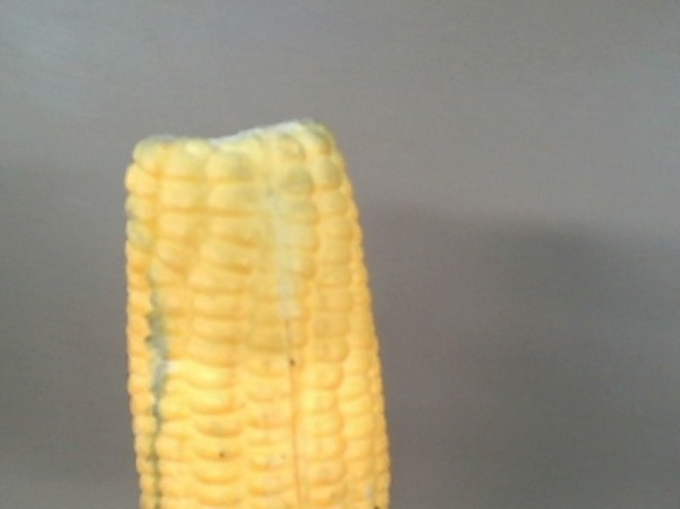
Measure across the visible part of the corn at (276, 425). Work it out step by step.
Real span: about 4.5 cm
Endpoints: (135, 439), (383, 416)
Span in the image = sqrt((383 - 135)^2 + (439 - 416)^2) = 249 px
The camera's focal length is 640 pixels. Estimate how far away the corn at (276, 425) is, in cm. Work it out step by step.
Distance = focal length * real span / span in the image = 640 * 4.5 / 249 = 11.6 cm
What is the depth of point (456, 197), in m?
0.302
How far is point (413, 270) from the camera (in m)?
0.313
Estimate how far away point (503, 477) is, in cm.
34.5
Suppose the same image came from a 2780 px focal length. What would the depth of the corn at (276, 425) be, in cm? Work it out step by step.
Distance = focal length * real span / span in the image = 2780 * 4.5 / 249 = 50.2 cm
